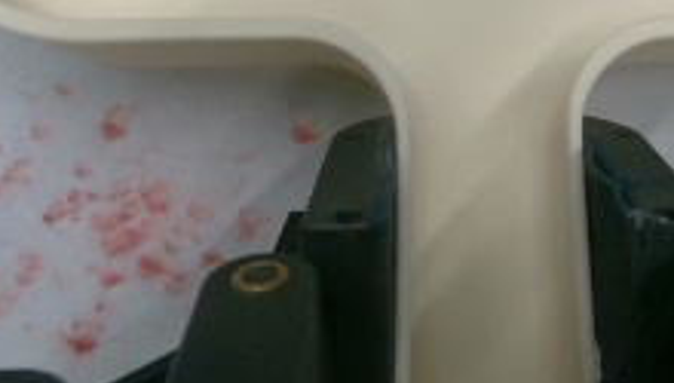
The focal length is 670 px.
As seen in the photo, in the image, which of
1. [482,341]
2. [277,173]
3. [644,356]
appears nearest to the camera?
[644,356]

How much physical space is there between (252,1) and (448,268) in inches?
2.00

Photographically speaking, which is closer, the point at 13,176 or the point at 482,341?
the point at 482,341

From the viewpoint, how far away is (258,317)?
0.064 metres

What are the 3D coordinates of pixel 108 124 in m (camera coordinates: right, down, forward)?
(-0.038, -0.011, 0.122)

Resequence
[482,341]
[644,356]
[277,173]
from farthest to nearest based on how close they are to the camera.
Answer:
[277,173] > [482,341] > [644,356]

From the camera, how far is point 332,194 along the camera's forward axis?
0.258 feet

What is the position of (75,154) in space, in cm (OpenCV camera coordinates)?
(-4.4, -0.6, 12.2)

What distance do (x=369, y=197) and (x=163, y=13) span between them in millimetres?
52

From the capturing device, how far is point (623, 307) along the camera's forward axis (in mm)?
72

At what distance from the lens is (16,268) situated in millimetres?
122

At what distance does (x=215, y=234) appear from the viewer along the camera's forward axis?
11.7 cm

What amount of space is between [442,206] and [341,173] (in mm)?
21

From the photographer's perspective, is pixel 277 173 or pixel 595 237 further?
pixel 277 173

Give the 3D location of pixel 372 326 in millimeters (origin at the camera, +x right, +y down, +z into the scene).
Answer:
(4, 15, 74)

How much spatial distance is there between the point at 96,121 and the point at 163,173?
1.5 centimetres

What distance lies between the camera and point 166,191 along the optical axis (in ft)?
0.391

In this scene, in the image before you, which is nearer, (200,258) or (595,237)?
(595,237)

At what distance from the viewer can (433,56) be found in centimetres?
10.1

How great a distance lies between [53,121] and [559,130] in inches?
3.36

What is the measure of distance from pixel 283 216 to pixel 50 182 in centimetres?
4.0

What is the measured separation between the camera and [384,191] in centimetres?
7.9

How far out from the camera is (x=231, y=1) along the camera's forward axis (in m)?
0.107
